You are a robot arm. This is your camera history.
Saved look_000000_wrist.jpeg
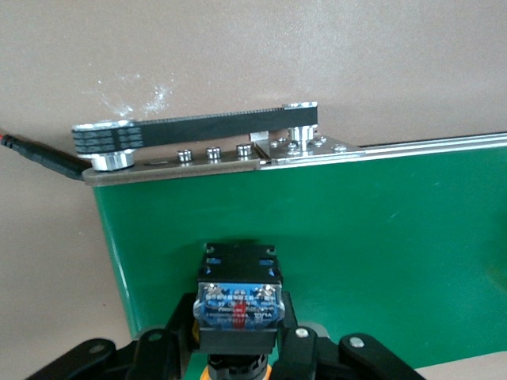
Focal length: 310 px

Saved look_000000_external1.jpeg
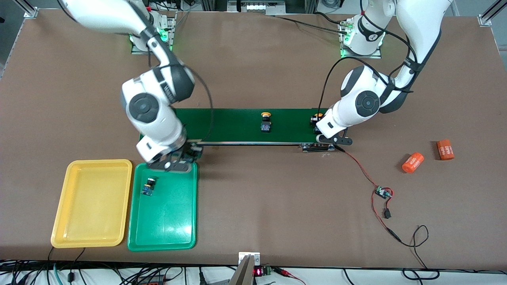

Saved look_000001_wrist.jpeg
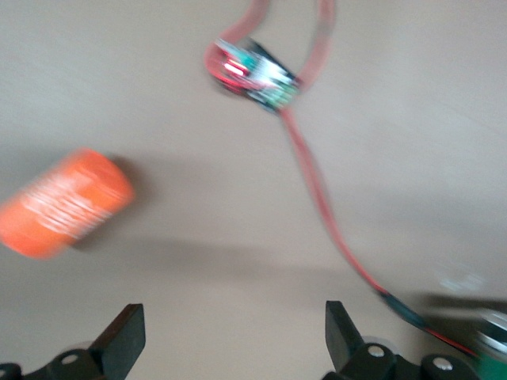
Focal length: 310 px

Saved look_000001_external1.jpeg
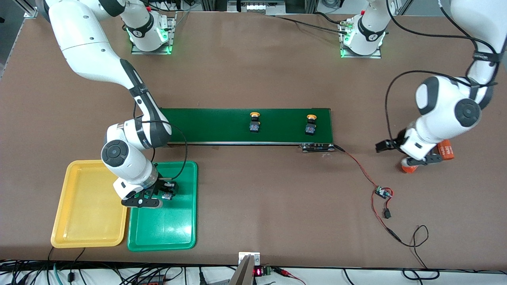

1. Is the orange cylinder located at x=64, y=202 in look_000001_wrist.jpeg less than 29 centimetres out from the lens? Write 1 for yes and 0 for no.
1
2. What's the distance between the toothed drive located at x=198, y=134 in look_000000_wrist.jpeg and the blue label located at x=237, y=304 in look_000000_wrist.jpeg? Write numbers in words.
eight centimetres
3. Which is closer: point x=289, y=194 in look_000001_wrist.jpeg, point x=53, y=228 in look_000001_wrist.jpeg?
point x=53, y=228 in look_000001_wrist.jpeg
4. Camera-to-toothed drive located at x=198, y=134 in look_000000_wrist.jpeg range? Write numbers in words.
fifteen centimetres
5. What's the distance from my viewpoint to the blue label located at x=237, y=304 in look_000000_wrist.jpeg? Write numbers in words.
twelve centimetres
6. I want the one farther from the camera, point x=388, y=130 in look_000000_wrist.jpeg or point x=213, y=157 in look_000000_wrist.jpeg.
point x=388, y=130 in look_000000_wrist.jpeg
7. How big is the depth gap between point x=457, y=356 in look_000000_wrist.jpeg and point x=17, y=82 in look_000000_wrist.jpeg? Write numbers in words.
three centimetres
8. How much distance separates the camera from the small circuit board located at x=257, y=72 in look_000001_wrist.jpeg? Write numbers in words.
twenty-four centimetres
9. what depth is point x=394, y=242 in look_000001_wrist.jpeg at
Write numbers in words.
twenty-eight centimetres
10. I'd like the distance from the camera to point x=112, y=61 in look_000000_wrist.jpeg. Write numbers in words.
eighteen centimetres
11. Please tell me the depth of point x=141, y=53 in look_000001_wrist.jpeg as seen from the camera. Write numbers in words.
twenty-four centimetres
